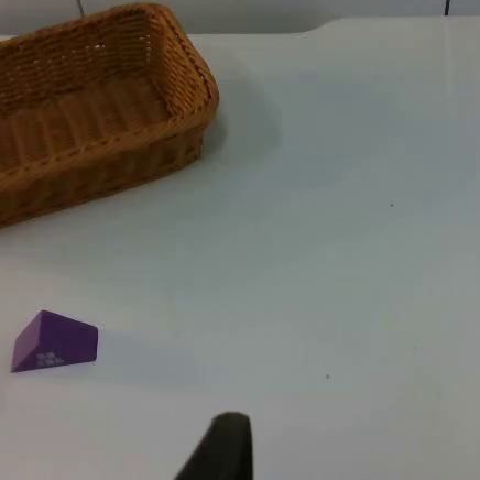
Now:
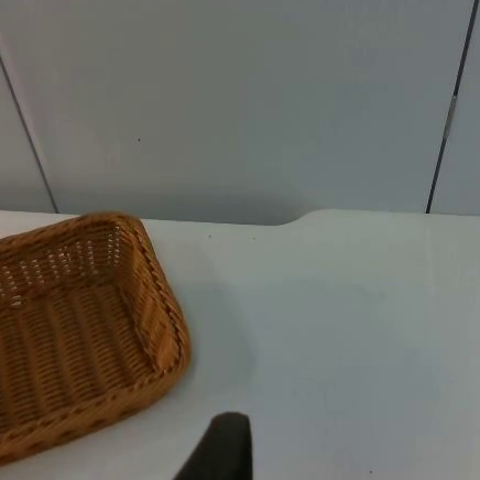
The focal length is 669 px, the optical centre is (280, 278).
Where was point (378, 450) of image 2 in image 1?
[398, 188]
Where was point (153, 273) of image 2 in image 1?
[182, 43]
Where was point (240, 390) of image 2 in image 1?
[267, 152]
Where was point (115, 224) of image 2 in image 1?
[145, 12]
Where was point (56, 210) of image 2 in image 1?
hidden
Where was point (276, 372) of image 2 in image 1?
[301, 138]
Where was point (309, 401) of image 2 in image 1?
[333, 157]
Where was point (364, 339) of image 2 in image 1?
[385, 111]
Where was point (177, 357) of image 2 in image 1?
[207, 99]
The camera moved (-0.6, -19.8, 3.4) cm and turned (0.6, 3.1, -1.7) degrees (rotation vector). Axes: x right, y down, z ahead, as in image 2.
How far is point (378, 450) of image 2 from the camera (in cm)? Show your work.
In image 1: (398, 188)
Lens distortion: small
With the camera's turn undone = (398, 188) rotated by (-0.6, -3.1, 1.7) degrees = (363, 199)
Disparity in y = 199 − 450 = -251 px
Pixels from centre = 199 − 278 = -79 px
Depth = (focal length × move down − pixels from centre × move ahead) / disparity = (669 × (-19.8) − (-79) × 3.4) / (-251) = (-13246.2 − (-268.6)) / (-251) = -12977.6 / (-251) = 51.7 cm
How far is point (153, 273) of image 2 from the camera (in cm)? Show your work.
In image 1: (182, 43)
Lens distortion: small
With the camera's turn undone = (182, 43) rotated by (-0.6, -3.1, 1.7) degrees = (152, 45)
Disparity in y = 45 − 273 = -228 px
Pixels from centre = 45 − 278 = -233 px
Depth = (focal length × move down − pixels from centre × move ahead) / disparity = (669 × (-19.8) − (-233) × 3.4) / (-228) = (-13246.2 − (-792.2)) / (-228) = -12454 / (-228) = 54.6 cm
